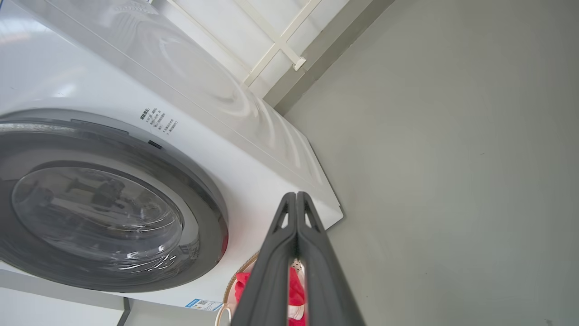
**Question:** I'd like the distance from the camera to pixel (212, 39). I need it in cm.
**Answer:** 106.4 centimeters

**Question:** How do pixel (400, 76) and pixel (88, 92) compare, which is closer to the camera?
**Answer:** pixel (88, 92)

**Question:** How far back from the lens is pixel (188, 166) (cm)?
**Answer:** 39.9 centimeters

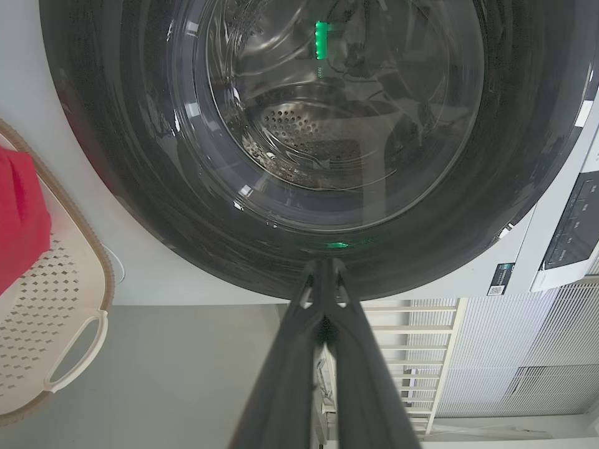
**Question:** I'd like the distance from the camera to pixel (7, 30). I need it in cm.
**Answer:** 30.0 centimeters

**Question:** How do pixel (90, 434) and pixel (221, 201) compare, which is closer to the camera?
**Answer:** pixel (221, 201)

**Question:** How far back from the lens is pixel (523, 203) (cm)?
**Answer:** 30.7 centimeters

